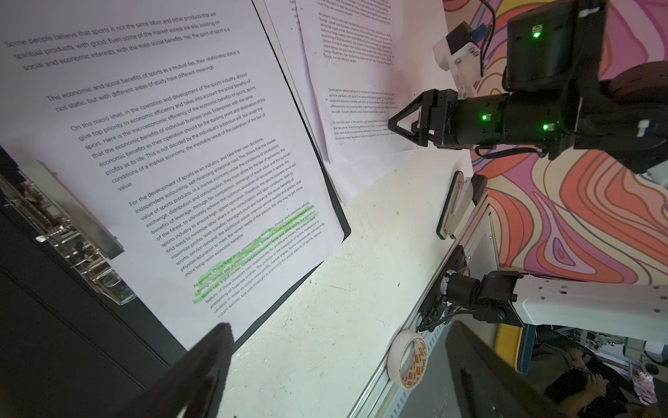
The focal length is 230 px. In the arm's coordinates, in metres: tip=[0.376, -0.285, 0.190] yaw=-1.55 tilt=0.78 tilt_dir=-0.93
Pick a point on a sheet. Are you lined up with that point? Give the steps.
Sheet: at (147, 100)
Spot straight below the gripper: (221, 255)
Offset right in the picture ~ -0.052 m
Offset up in the picture ~ 0.126 m
Picture right, in the arm's axes = (cos(yaw), sin(yaw)) = (cos(-1.55), sin(-1.55)) = (0.021, -1.000)
Picture up, in the arm's axes = (-sin(yaw), cos(yaw)) = (1.000, 0.021)
Move = offset right * picture right + offset up * picture up = -0.052 * (0.021, -1.000) + 0.126 * (1.000, 0.021) = (0.125, 0.055) m
Target = tip + move = (0.376, -0.285) + (0.125, 0.055) = (0.501, -0.230) m
Distance to move = sqrt(0.125**2 + 0.055**2) = 0.137 m
Lined up (within 0.02 m)? 0.137 >= 0.02, so no
